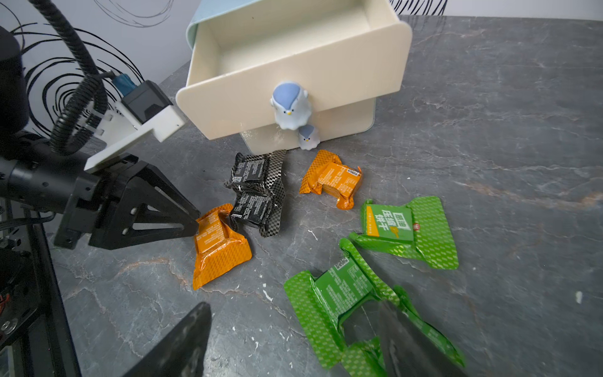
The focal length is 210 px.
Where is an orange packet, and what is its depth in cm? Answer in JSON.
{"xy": [331, 177], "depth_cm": 24.5}
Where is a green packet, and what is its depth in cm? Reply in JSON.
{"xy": [407, 231], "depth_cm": 19.5}
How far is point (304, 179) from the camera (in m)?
0.26
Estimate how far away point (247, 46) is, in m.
0.22
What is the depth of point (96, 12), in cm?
47.5
